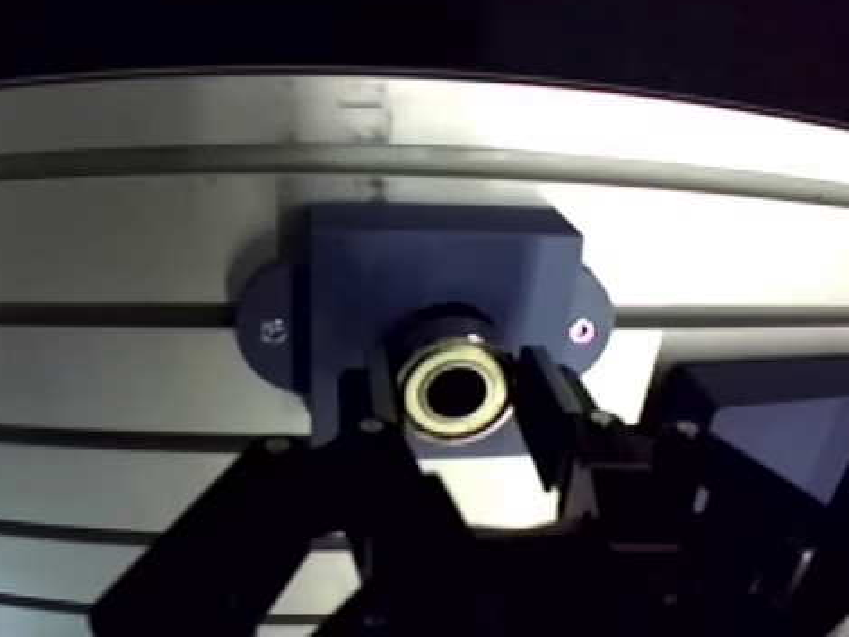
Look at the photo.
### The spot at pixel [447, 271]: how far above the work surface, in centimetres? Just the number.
3

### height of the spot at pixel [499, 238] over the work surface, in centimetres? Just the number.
3

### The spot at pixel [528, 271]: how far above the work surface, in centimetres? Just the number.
3

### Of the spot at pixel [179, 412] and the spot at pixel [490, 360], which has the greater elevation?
spot at pixel [490, 360]

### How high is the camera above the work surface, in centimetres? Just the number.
19

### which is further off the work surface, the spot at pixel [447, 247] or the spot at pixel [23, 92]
spot at pixel [447, 247]

